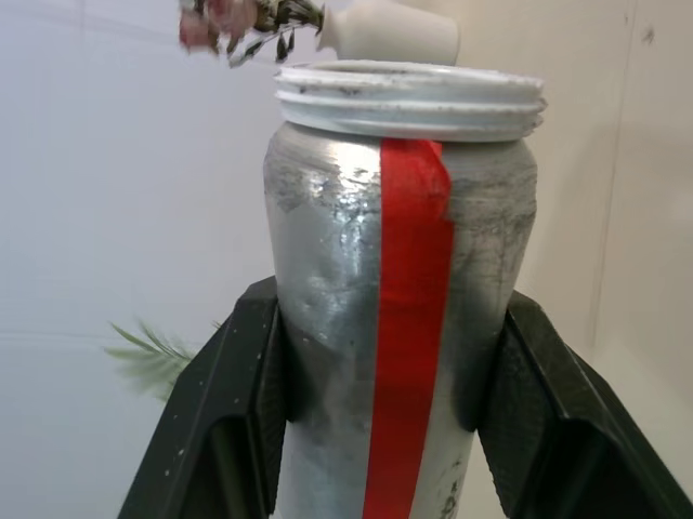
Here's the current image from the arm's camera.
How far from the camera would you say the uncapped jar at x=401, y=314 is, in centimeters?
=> 6.2 centimeters
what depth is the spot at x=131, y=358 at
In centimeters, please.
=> 58.9 centimeters
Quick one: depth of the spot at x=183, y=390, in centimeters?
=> 6.1 centimeters
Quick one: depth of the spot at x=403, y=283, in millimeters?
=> 60 millimeters
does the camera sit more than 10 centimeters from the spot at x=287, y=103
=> no
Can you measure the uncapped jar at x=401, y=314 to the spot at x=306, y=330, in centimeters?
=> 1.6 centimeters
